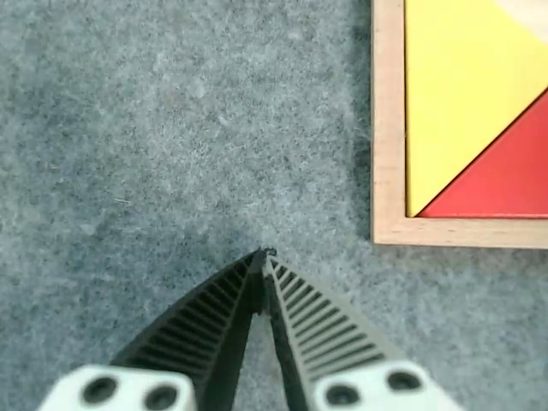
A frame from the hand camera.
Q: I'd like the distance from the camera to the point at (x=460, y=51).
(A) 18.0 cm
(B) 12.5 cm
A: B
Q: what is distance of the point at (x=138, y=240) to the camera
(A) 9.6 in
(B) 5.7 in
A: B
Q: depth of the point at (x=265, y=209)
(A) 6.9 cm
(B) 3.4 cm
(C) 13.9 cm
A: C
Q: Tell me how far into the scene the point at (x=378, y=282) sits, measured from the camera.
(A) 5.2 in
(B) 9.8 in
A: A
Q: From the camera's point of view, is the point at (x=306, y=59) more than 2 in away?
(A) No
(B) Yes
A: B
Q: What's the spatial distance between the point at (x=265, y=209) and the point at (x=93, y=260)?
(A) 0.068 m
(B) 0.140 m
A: A
